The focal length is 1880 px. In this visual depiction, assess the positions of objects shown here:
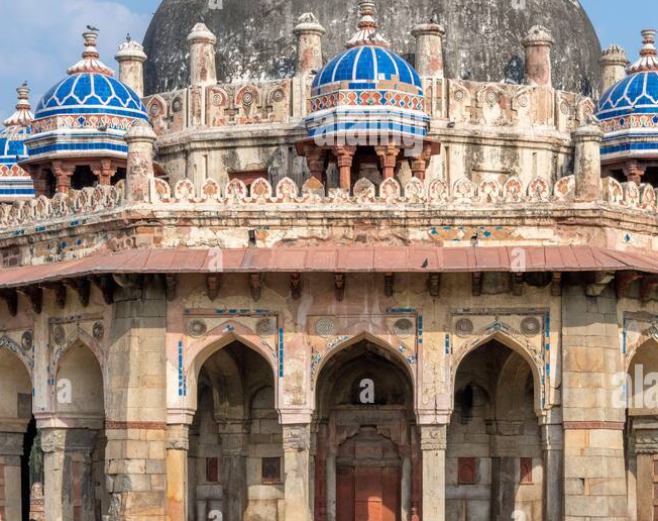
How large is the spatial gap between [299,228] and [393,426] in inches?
178

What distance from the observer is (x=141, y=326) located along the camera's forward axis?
28.2m

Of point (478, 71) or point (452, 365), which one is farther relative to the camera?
point (478, 71)

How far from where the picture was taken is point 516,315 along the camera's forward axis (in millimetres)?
28075

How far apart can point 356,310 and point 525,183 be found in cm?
502

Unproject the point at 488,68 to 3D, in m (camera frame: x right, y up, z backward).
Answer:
(2.85, 3.43, -33.45)

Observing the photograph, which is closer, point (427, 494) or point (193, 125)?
point (427, 494)

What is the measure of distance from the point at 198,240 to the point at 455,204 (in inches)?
154

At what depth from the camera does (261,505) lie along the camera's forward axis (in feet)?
103

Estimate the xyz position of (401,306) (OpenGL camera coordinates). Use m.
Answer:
(1.08, -0.69, -28.20)

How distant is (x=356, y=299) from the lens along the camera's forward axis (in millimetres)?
28254

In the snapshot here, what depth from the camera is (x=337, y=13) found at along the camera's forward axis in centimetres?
3362

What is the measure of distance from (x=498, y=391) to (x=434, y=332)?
12.6 feet

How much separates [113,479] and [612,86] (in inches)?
453

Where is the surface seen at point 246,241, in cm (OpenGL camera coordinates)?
(-124, 28, -2849)

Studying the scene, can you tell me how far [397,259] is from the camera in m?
27.7

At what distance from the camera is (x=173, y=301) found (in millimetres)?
28376

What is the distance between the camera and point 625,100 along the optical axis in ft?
104

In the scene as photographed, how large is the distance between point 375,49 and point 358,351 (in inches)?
197

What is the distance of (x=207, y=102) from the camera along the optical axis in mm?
33086

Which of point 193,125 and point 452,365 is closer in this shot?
point 452,365
